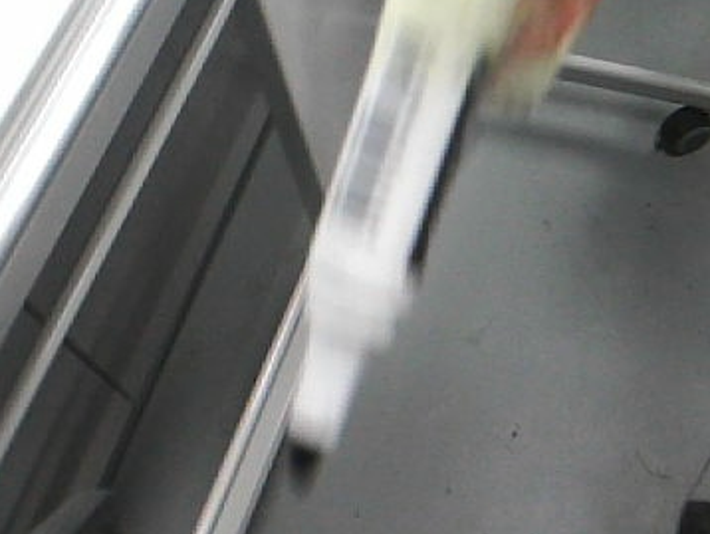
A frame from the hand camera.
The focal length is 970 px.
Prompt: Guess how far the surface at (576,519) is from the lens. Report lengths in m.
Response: 1.003 meters

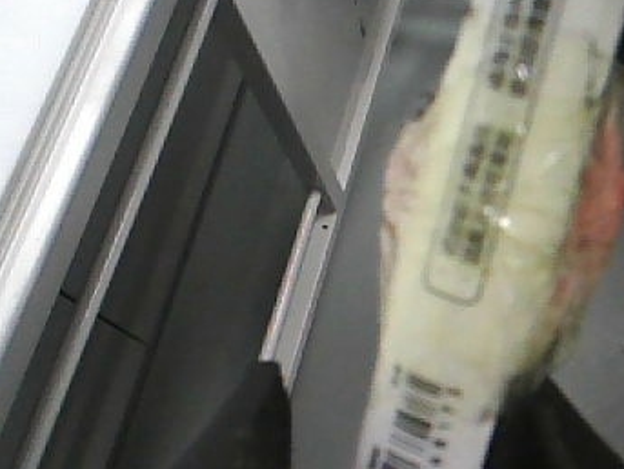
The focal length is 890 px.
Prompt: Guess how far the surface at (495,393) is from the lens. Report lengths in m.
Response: 0.091 meters

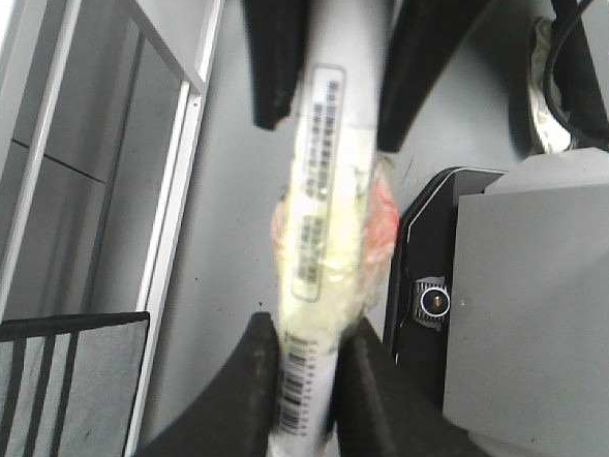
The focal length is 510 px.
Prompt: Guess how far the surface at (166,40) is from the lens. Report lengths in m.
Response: 0.547 meters

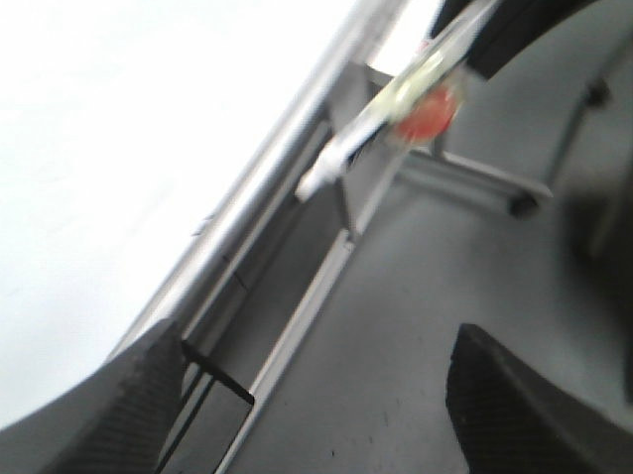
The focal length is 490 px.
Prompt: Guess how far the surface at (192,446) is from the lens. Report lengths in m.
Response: 0.564 meters

